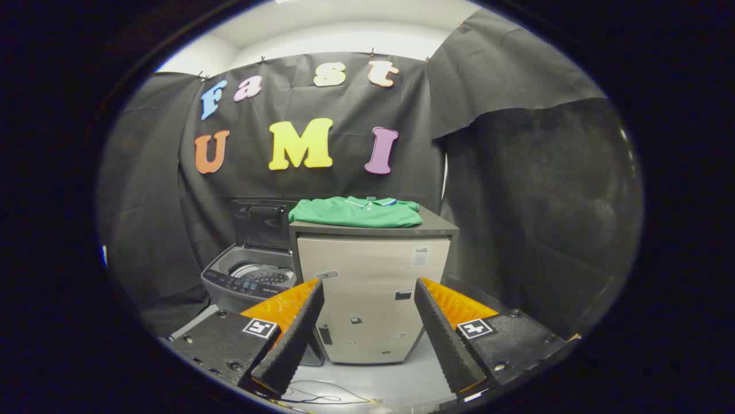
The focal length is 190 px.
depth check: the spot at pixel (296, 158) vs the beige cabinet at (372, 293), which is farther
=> The more distant is the spot at pixel (296, 158).
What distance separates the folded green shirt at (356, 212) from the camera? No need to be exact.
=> Depth: 446 millimetres.
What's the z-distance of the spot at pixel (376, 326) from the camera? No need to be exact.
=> 461 millimetres from the camera.
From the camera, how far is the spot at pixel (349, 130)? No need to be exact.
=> The depth is 927 millimetres.
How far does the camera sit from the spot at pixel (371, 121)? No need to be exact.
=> Approximately 928 millimetres.
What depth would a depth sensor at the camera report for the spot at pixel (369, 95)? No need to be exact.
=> The depth is 874 millimetres.
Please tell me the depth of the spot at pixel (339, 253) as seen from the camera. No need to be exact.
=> I'd estimate 393 millimetres.
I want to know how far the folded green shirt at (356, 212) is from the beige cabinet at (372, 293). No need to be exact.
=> ~241 millimetres
